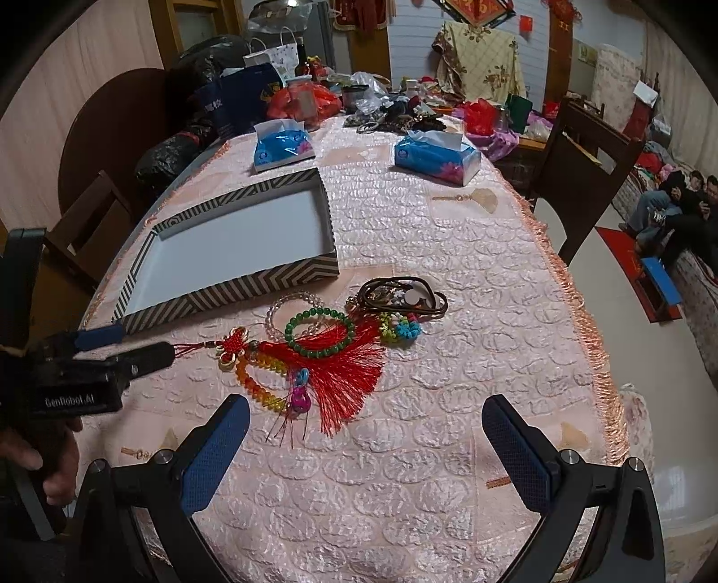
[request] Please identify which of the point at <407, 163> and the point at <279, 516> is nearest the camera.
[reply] The point at <279, 516> is nearer the lens.
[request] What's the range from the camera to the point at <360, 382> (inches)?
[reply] 9.3 inches from the camera.
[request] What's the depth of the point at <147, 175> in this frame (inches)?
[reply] About 25.5 inches.
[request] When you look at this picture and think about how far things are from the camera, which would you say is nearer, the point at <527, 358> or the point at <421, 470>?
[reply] Looks like the point at <421, 470>.
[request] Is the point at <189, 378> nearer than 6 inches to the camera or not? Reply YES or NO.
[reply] NO
